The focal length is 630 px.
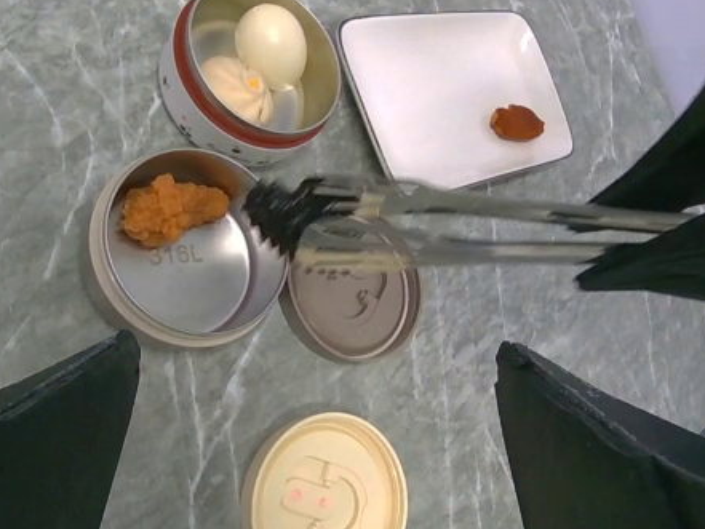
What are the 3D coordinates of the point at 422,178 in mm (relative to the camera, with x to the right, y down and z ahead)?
(57, -70, 512)

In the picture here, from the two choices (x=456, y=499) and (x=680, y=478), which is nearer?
(x=680, y=478)

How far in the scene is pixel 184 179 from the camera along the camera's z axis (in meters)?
0.38

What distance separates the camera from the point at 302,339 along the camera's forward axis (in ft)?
1.41

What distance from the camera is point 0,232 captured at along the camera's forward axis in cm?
34.3

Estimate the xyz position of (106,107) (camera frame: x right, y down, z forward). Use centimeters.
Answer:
(-15.6, -9.9, 39.4)

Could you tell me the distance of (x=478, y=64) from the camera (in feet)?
1.95

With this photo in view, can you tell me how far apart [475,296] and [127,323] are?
298 millimetres

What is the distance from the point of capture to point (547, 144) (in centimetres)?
61.2

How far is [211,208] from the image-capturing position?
1.276 feet

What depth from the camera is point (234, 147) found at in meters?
0.41

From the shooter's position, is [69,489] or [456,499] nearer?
[69,489]

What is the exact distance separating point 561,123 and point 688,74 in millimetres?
355

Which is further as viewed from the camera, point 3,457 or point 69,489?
point 69,489

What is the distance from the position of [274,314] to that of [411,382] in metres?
0.12

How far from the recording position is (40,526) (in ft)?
0.33

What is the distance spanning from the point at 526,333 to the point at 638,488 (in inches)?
19.71

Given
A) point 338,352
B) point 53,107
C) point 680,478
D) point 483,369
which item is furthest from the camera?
point 483,369

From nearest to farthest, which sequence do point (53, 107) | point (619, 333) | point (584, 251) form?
point (584, 251)
point (53, 107)
point (619, 333)

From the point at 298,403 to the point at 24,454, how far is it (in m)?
0.33

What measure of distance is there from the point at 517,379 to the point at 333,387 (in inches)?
12.44

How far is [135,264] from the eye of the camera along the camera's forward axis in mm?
376

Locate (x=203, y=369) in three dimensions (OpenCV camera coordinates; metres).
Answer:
(-0.093, 0.066, 0.389)
